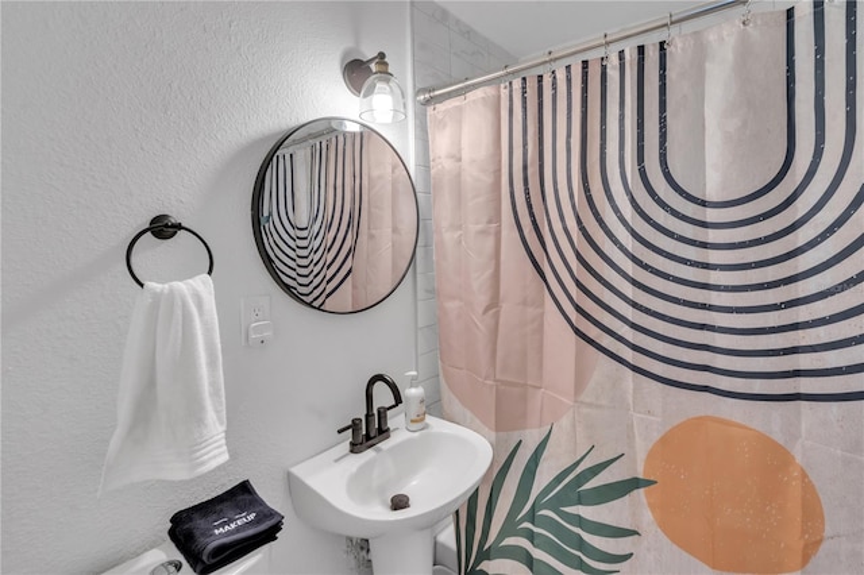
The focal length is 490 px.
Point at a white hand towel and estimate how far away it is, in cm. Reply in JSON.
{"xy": [170, 388], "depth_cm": 85.1}
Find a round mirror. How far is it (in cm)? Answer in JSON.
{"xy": [335, 215], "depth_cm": 124.5}
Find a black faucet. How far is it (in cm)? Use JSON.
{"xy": [371, 425], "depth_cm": 128.1}
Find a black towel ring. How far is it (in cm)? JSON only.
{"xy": [164, 232], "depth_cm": 94.5}
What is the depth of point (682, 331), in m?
1.10
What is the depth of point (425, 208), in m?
1.55
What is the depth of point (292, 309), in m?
1.18
